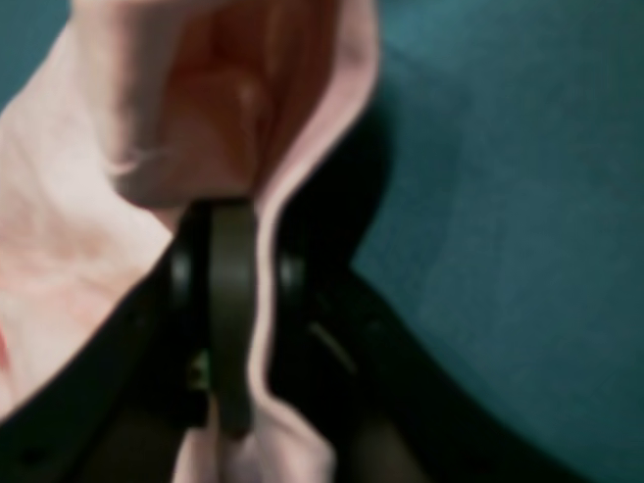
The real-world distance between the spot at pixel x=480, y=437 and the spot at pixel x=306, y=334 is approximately 3.5 centimeters.
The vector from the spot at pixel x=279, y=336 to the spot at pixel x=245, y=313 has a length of 0.7 centimeters.
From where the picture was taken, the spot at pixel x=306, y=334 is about 9.0 centimeters away.
